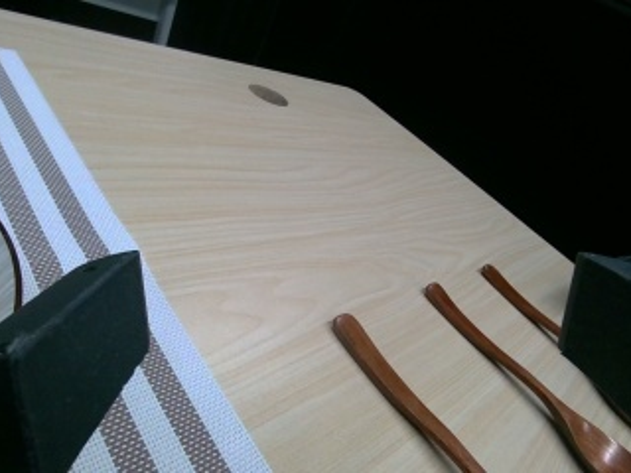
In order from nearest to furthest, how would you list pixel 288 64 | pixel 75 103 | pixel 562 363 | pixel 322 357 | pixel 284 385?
pixel 284 385 < pixel 322 357 < pixel 75 103 < pixel 562 363 < pixel 288 64

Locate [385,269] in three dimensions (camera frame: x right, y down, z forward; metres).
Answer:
(0.052, 0.024, 0.317)

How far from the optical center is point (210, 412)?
0.565 ft

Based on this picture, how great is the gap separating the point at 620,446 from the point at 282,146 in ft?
1.102

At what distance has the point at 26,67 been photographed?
31.0 cm

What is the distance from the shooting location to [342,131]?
51.4 cm

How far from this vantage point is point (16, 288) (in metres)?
0.141

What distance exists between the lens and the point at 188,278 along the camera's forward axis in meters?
0.223

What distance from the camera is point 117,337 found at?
7.7cm

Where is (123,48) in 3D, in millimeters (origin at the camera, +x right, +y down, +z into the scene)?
(-187, -184, 415)

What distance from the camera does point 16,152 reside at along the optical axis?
23.8 cm

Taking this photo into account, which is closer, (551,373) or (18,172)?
(18,172)

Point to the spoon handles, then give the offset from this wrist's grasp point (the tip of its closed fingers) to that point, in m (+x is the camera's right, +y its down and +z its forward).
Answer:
(401, 385), offset (0.036, 0.071, 0.111)

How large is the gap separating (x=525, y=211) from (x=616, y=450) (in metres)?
1.138

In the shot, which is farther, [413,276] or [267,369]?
[413,276]

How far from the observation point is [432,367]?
25.5 cm

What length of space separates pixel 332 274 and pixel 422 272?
0.305 ft

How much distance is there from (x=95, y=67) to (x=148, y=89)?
1.76 inches
